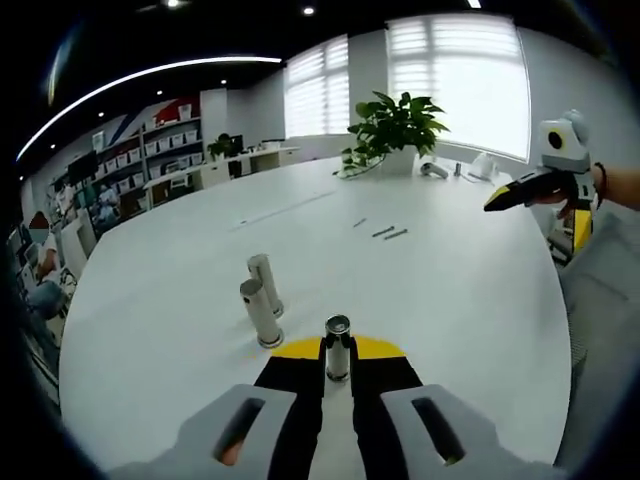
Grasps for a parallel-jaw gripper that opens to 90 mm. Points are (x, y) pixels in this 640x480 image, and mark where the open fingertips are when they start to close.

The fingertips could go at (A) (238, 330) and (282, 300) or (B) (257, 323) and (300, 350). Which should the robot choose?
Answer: A

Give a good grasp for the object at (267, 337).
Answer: [[238, 322], [284, 306]]

